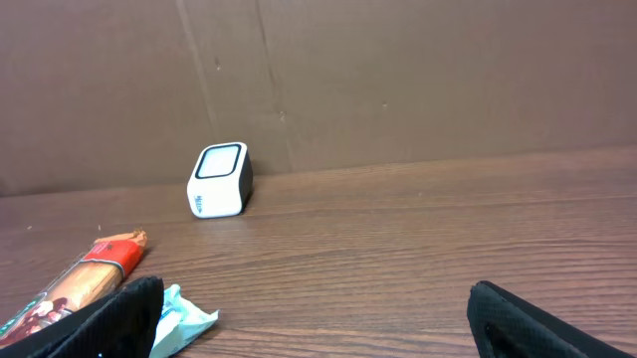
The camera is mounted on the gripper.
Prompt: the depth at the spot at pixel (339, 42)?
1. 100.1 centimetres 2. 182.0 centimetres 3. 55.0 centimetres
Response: 3

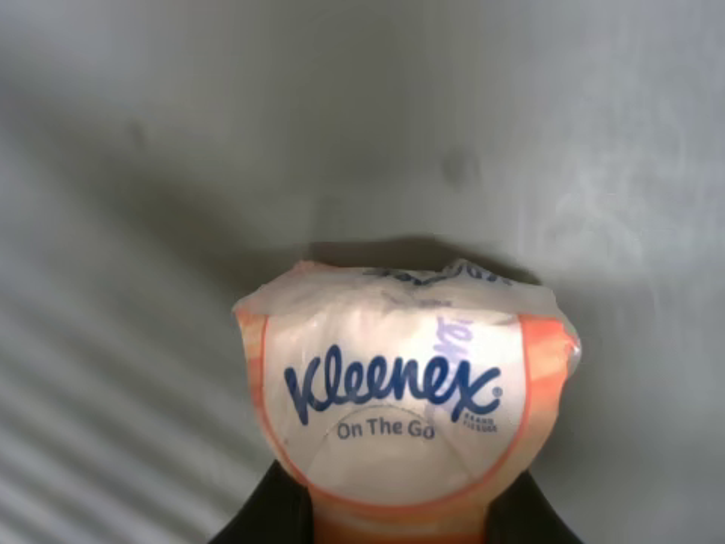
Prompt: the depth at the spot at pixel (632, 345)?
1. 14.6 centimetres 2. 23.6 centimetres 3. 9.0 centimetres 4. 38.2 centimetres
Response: 3

